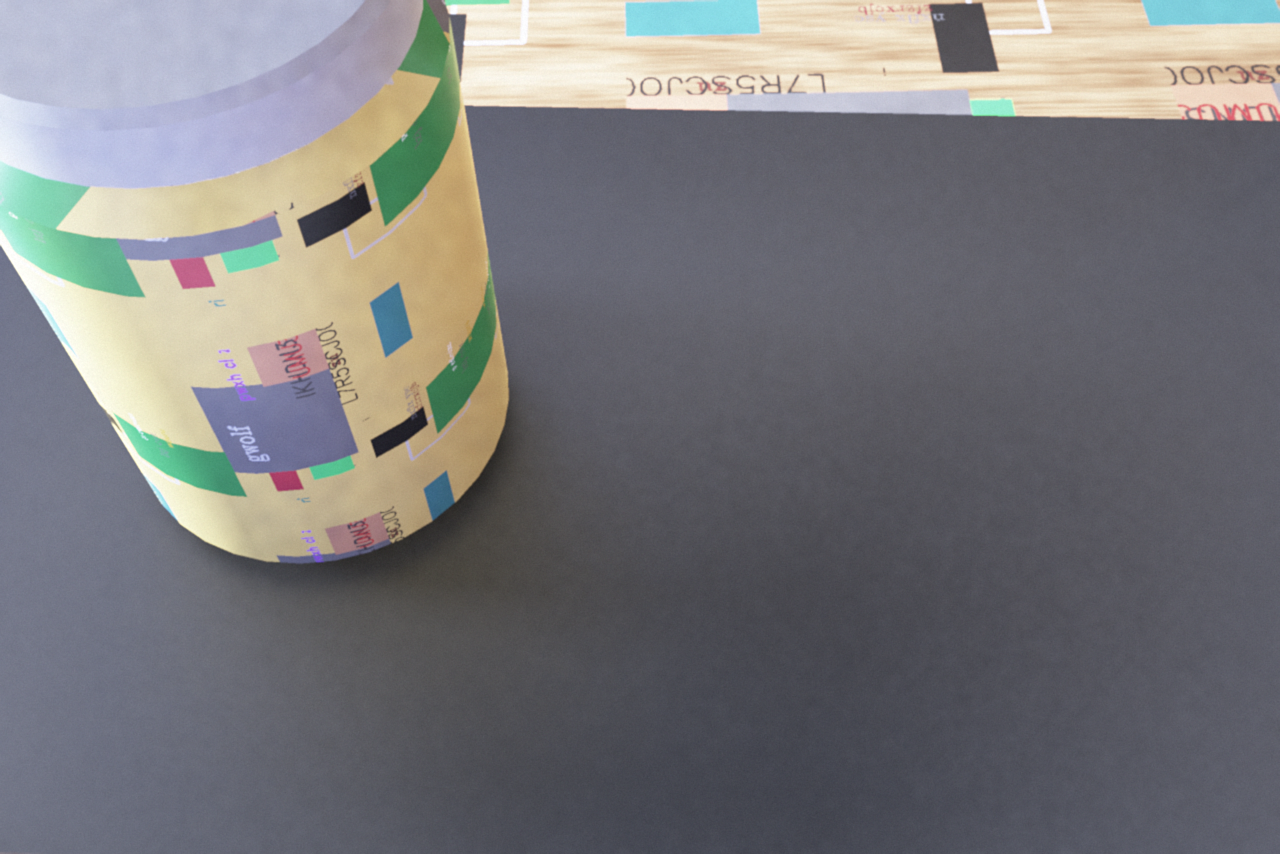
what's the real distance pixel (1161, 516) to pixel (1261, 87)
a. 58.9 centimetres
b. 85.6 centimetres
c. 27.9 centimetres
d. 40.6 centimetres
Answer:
a
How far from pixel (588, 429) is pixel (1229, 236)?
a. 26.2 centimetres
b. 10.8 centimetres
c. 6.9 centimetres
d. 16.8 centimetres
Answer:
d
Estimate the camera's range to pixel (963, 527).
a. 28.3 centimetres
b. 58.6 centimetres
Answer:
a
